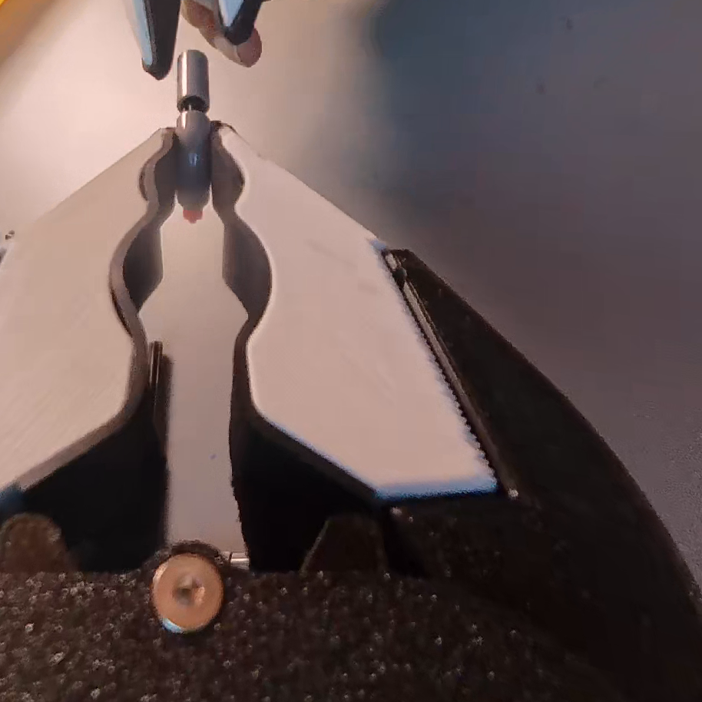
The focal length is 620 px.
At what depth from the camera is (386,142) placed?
233mm

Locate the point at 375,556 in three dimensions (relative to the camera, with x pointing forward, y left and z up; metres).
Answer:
(0.066, -0.001, -0.018)

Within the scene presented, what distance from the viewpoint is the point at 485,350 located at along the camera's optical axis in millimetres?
89

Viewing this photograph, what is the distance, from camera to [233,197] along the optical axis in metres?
0.118

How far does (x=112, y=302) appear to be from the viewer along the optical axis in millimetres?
83

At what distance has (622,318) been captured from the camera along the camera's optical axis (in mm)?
199

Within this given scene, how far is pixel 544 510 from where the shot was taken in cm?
7.4

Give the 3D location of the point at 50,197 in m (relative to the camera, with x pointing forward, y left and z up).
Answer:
(0.250, 0.135, 0.067)

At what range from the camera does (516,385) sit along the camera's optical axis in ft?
0.280

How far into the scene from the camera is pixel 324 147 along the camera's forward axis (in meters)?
0.236

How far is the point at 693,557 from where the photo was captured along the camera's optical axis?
0.179 m

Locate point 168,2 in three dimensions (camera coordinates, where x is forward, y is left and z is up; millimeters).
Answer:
(139, 46, 90)
